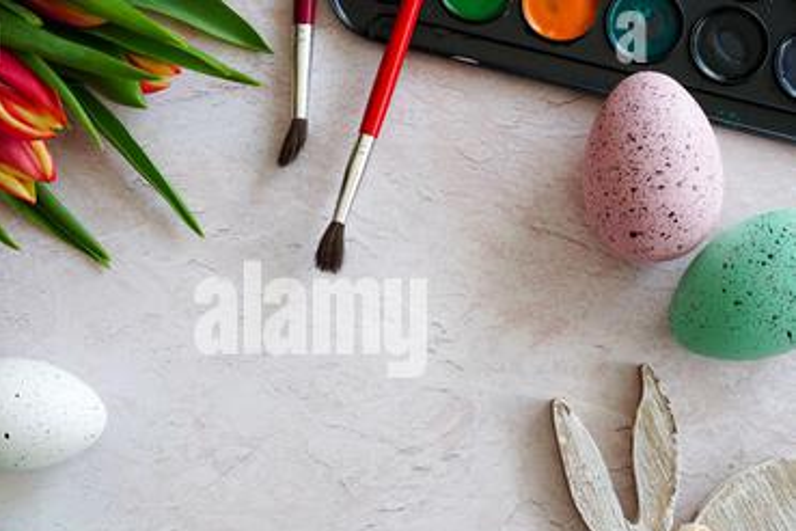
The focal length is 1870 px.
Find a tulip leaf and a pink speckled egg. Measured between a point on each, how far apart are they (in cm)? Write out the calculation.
Tulip leaf: pixel (173, 55), depth ~ 60.7 cm
Pink speckled egg: pixel (652, 171), depth ~ 59.1 cm
Offset in the image plane ~ 15.7 cm
Depth offset = 60.7 - 59.1 = 1.6 cm
Distance = sqrt(offset in the image plane**2 + depth offset**2) = sqrt(15.7**2 + 1.6**2) = 15.8 cm
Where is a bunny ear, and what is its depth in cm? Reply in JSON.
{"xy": [654, 458], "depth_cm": 62.4}
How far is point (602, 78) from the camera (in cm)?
63.0
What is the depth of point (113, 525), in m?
0.63
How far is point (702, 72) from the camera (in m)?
0.63
